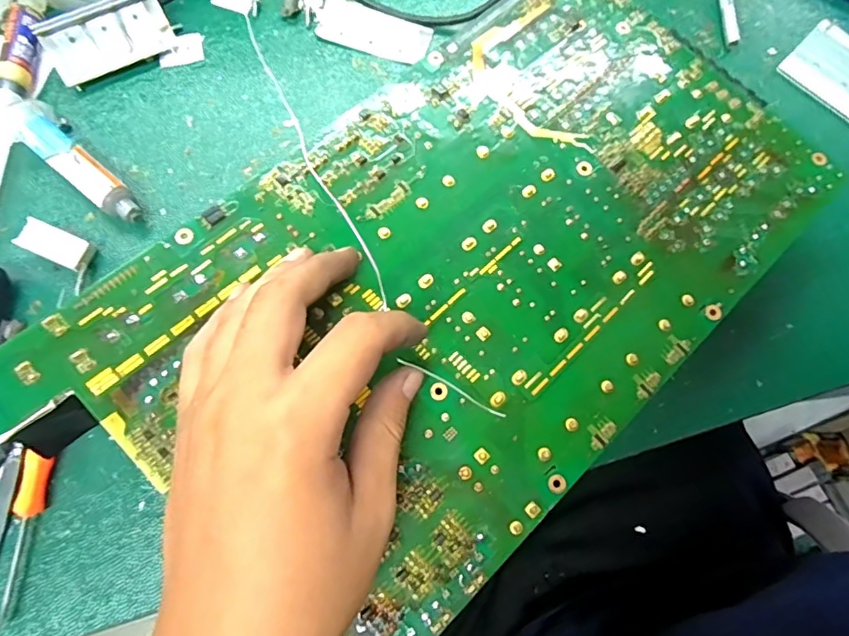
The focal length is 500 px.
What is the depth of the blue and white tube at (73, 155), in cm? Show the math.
Edges: (13, 103), (133, 222)
True size ≈ 9.5 cm
Size in the image = √((133 − 13)² + (222 − 103)²) = 169 px
Distance = focal length × true size / size in the image = 500 × 9.5 / 169 = 28.1 cm
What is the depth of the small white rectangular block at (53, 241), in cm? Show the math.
Edges: (21, 229), (90, 262)
True size ≈ 4.1 cm
Size in the image = √((90 − 21)² + (262 − 229)²) = 76 px
Distance = focal length × true size / size in the image = 500 × 4.1 / 76 = 27.0 cm
